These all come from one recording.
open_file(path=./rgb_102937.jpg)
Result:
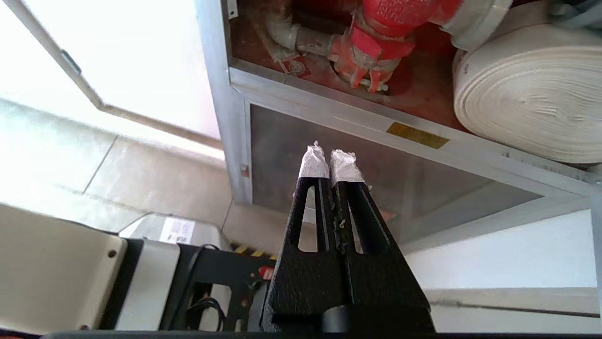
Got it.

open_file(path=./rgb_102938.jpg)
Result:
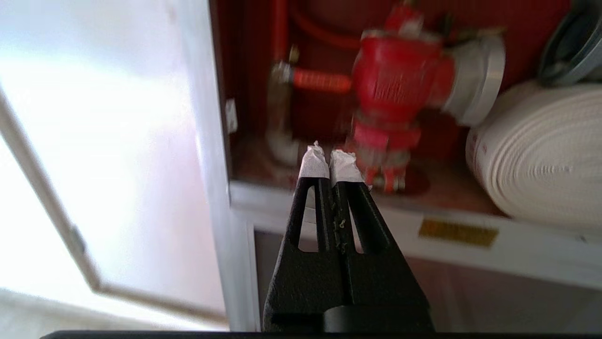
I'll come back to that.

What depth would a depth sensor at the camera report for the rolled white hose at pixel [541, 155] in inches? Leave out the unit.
13.6

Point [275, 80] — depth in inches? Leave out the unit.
15.7

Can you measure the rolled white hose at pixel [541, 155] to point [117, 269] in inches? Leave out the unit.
47.7

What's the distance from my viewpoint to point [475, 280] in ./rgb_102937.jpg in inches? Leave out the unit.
29.1

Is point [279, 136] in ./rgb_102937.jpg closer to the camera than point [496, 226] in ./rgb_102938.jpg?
no

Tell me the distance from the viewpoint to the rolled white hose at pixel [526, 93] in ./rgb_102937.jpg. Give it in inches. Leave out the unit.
15.4

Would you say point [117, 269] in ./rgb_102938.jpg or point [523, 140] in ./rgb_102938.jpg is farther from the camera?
point [117, 269] in ./rgb_102938.jpg

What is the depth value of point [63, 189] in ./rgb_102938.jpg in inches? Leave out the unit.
34.2

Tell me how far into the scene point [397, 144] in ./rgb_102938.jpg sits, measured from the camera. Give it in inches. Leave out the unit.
15.3

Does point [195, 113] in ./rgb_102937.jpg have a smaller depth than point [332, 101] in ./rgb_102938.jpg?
no

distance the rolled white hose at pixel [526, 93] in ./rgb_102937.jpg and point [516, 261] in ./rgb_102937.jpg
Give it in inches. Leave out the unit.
16.1

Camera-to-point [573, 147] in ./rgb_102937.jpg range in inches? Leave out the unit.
17.3

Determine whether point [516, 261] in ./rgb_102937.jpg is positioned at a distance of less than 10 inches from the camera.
no

